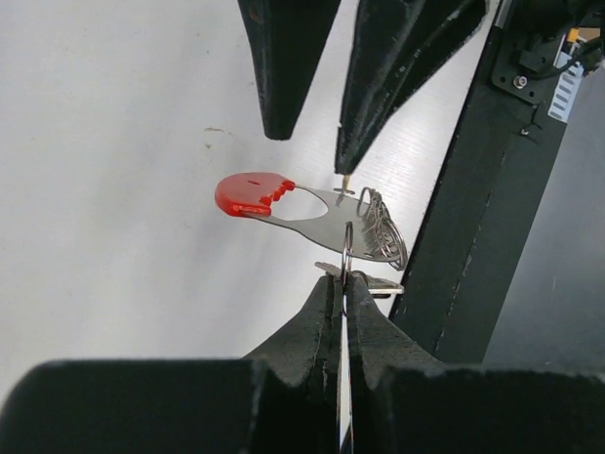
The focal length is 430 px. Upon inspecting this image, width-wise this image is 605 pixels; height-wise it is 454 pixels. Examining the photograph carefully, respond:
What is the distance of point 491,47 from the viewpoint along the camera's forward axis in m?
0.440

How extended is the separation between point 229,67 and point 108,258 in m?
0.211

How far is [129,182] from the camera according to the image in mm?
411

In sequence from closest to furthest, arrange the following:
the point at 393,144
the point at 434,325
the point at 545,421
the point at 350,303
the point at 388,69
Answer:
1. the point at 545,421
2. the point at 350,303
3. the point at 388,69
4. the point at 393,144
5. the point at 434,325

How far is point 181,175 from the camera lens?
41.6cm

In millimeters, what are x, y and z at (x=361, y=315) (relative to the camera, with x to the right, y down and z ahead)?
(15, 22, 102)

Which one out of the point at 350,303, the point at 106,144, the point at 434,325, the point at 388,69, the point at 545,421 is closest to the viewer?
the point at 545,421

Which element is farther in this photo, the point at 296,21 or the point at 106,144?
the point at 106,144

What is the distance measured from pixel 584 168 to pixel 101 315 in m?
0.552

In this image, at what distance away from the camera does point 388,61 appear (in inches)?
5.24

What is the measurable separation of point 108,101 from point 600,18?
45.3 centimetres

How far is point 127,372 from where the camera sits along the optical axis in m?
0.035

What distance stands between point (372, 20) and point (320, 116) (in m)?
0.307

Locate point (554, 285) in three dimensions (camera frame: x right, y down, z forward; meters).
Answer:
(0.309, 0.072, 0.485)

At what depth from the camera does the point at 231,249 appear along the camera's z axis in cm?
42.9

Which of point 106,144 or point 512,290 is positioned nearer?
point 106,144

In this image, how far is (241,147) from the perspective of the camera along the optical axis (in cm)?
42.0

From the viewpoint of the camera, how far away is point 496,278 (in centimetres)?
47.2

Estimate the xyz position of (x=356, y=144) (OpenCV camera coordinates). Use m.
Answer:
(0.021, -0.031, 0.160)

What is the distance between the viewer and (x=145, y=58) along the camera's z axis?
1.314 ft

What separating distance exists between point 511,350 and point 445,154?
0.252 m

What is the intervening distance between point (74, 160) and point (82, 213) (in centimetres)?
4.7

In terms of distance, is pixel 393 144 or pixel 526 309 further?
pixel 526 309
